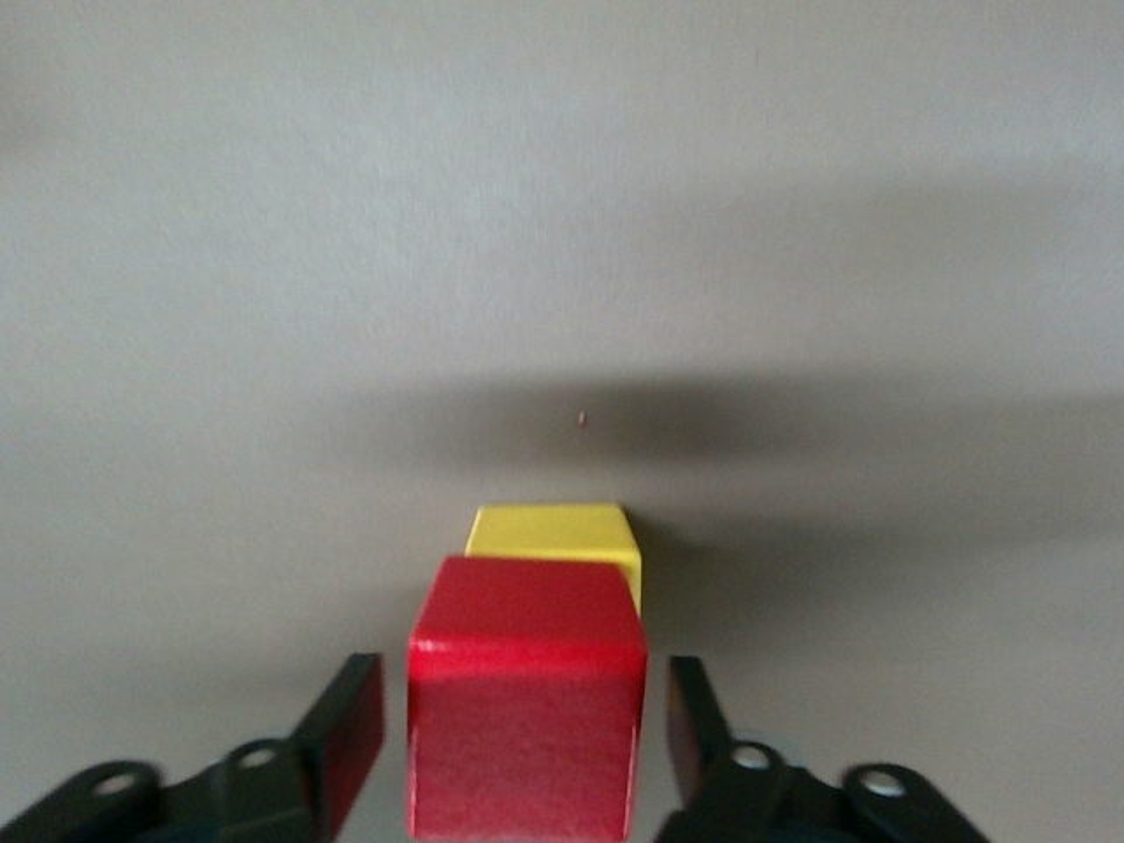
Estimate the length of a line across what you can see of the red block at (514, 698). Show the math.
Real span ≈ 4.8 cm
Endpoints: (409, 697), (641, 700)
Apparent span = √((641 - 409)² + (700 - 697)²) = 232 px
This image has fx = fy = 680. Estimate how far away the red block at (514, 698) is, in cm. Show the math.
Depth = focal length · real span / apparent span = 680 · 4.8 / 232 = 14.1 cm
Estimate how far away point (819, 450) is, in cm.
23.9
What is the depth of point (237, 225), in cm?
21.9
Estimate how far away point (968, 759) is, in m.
0.27
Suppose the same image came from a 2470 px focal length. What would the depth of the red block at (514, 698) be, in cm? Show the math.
Depth = focal length · real span / apparent span = 2470 · 4.8 / 232 = 51.1 cm
